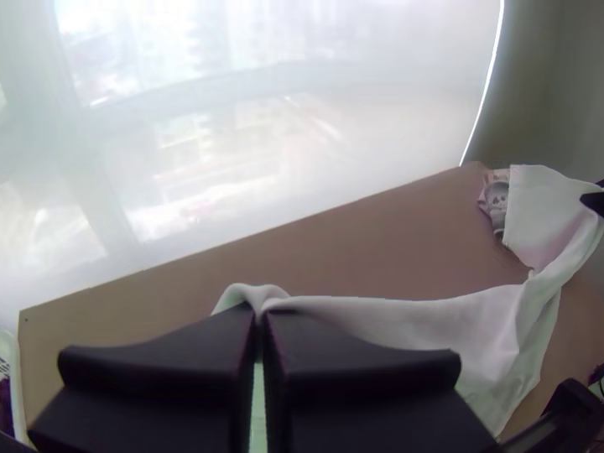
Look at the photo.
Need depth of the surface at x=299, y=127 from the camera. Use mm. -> ~661 mm.
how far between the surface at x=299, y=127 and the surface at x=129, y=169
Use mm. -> ~399 mm.
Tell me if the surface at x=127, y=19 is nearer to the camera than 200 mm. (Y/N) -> N.
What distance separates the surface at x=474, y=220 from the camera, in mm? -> ~574 mm.
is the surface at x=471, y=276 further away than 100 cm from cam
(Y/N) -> N.
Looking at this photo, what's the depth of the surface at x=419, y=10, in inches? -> ~21.6 in.
